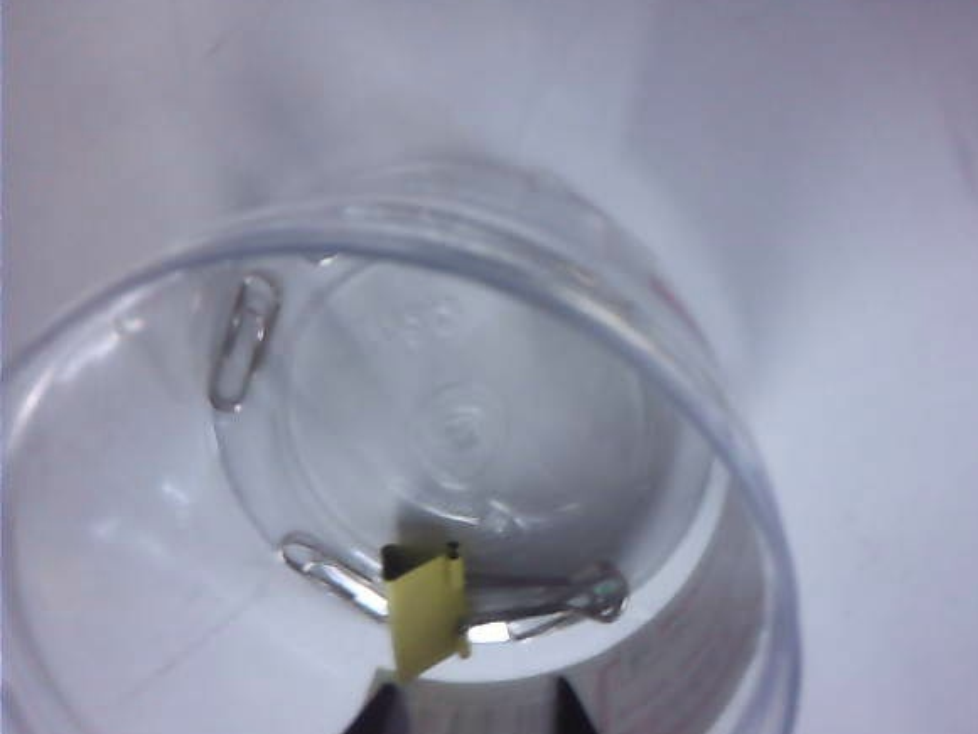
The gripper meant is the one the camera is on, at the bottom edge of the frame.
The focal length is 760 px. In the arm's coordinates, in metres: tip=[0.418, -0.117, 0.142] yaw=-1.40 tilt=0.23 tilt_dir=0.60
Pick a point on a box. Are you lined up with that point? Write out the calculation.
Box: at (709, 429)
Where the gripper would land: (534, 512)
Gap right in the image ~ 0.032 m
Gap up in the image ~ 0.019 m
Image right, in the arm's axes = (cos(yaw), sin(yaw)) = (cos(-1.40), sin(-1.40)) = (0.170, -0.985)
Image up, in the arm's axes = (-sin(yaw), cos(yaw)) = (0.985, 0.170)
Move = gap right * image right + gap up * image up = 0.032 * (0.170, -0.985) + 0.019 * (0.985, 0.170) = (0.024, -0.028) m
New position = tip + move = (0.418, -0.117) + (0.024, -0.028) = (0.442, -0.145) m
Distance to move = sqrt(0.024**2 + (-0.028)**2) = 0.037 m
Lined up (within 0.02 m)? 0.037 >= 0.02, so no
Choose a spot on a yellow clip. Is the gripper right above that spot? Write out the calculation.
Yellow clip: at (425, 606)
Where the gripper would land: (534, 512)
Gap right in the image ~ -0.018 m
Gap up in the image ~ -0.014 m
Image right, in the arm's axes = (cos(yaw), sin(yaw)) = (cos(-1.40), sin(-1.40)) = (0.170, -0.985)
Image up, in the arm's axes = (-sin(yaw), cos(yaw)) = (0.985, 0.170)
Move = gap right * image right + gap up * image up = -0.018 * (0.170, -0.985) + (-0.014) * (0.985, 0.170) = (-0.017, 0.015) m
New position = tip + move = (0.418, -0.117) + (-0.017, 0.015) = (0.401, -0.102) m
Distance to move = sqrt((-0.017)**2 + 0.015**2) = 0.023 m
Lined up (within 0.02 m)? 0.023 >= 0.02, so no
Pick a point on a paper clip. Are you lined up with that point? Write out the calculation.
Paper clip: at (241, 343)
Where the gripper would land: (534, 512)
Gap right in the image ~ -0.054 m
Gap up in the image ~ 0.031 m
Image right, in the arm's axes = (cos(yaw), sin(yaw)) = (cos(-1.40), sin(-1.40)) = (0.170, -0.985)
Image up, in the arm's axes = (-sin(yaw), cos(yaw)) = (0.985, 0.170)
Move = gap right * image right + gap up * image up = -0.054 * (0.170, -0.985) + 0.031 * (0.985, 0.170) = (0.021, 0.058) m
New position = tip + move = (0.418, -0.117) + (0.021, 0.058) = (0.439, -0.059) m
Distance to move = sqrt(0.021**2 + 0.058**2) = 0.062 m
Lined up (within 0.02 m)? 0.062 >= 0.02, so no
